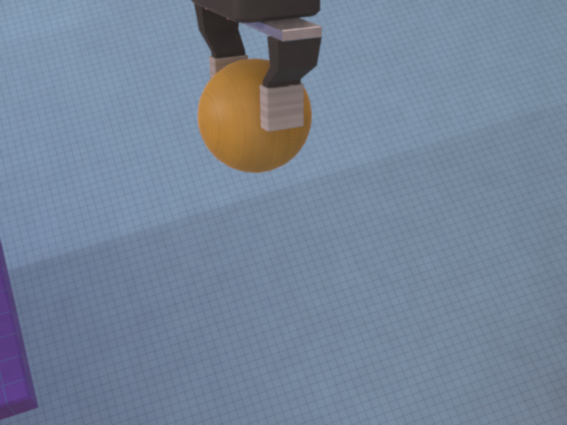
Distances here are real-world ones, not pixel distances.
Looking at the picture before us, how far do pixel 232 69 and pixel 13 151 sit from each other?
3.659ft

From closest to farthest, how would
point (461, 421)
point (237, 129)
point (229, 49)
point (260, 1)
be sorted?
point (260, 1) → point (237, 129) → point (229, 49) → point (461, 421)

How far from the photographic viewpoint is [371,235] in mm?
1492

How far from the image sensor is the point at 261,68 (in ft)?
1.758

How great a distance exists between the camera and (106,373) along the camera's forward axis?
4.527 ft

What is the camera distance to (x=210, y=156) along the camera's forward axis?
5.130ft

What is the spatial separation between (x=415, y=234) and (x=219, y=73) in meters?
0.989

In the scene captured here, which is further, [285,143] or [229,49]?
[229,49]

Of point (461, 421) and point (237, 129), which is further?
point (461, 421)

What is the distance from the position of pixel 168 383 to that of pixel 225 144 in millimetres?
899

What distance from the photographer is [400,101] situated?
161.8 cm

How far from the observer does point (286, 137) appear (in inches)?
21.03

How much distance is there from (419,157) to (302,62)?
1.094m

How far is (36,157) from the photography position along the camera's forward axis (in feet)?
5.124

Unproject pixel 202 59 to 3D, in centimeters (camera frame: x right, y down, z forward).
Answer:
(-14.7, -27.8, 166.2)

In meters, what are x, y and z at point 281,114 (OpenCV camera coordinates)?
(-0.001, -0.055, 0.515)

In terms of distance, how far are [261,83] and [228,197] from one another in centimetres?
100.2

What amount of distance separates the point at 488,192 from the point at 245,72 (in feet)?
3.488

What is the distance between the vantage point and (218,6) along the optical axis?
1.664ft

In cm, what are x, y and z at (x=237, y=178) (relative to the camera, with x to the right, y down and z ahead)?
(-7.7, -5.8, 154.3)

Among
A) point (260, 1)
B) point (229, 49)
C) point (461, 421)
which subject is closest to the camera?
point (260, 1)

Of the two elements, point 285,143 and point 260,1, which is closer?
point 260,1

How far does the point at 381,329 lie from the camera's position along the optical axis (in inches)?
55.67
